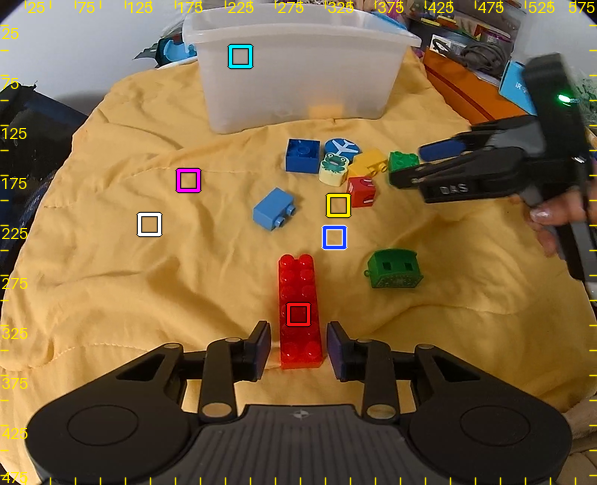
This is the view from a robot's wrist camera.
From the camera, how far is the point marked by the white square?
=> About 21.2cm.
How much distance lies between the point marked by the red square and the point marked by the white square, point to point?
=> About 15.3cm.
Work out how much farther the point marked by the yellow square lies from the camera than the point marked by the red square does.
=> About 8.3cm.
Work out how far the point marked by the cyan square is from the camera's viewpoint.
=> About 21.2cm.
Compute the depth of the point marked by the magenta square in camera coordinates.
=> About 23.7cm.
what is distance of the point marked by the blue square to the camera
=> About 21.9cm.
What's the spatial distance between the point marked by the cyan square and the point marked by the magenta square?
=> About 13.6cm.
